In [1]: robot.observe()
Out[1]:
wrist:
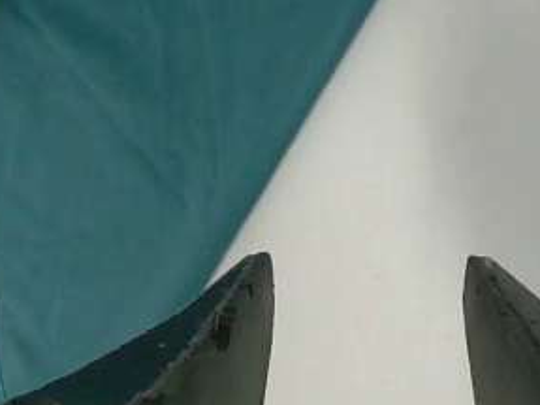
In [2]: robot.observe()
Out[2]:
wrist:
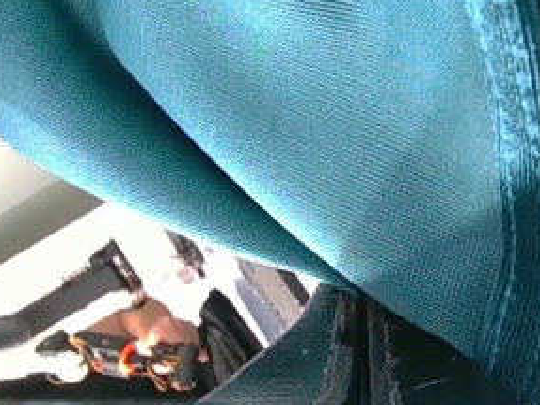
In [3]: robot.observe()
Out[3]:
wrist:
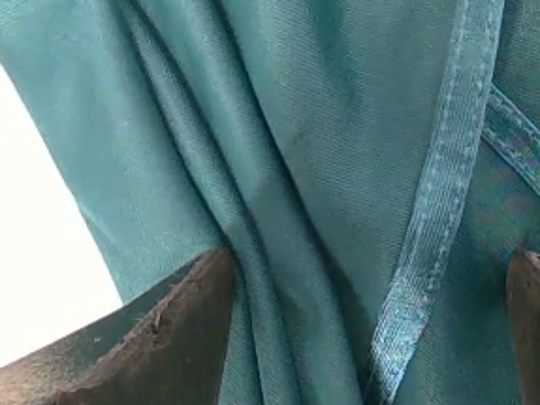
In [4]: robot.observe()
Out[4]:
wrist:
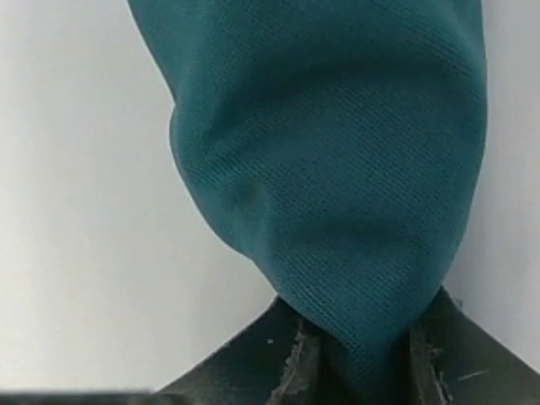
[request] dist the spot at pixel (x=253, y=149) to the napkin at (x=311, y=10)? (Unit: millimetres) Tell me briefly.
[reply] About 25 mm.
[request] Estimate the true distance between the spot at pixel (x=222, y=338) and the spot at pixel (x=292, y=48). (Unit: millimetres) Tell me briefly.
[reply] Straight line: 107 mm.
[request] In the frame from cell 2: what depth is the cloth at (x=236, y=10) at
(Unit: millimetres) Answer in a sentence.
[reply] The cloth at (x=236, y=10) sits about 109 mm away.
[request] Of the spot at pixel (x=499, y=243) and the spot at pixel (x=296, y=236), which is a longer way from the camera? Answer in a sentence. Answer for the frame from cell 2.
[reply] The spot at pixel (x=296, y=236) is deeper.
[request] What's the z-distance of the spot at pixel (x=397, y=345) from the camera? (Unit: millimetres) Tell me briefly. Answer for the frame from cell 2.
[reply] Maybe 94 mm.
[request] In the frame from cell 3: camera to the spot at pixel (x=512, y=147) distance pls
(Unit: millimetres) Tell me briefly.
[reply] Close to 137 mm.
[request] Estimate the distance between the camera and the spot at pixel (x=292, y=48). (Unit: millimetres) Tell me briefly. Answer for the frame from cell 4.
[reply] 121 mm or so.
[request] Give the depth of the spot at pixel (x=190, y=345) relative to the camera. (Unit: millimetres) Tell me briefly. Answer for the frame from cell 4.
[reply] About 210 mm from the camera.
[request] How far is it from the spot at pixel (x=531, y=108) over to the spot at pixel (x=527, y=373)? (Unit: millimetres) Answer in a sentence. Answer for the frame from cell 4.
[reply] It comes to 100 mm.
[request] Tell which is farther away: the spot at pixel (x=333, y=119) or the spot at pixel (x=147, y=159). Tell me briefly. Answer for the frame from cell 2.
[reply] Probably the spot at pixel (x=147, y=159).
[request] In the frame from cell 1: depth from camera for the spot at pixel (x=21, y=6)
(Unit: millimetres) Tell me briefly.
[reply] About 438 mm.
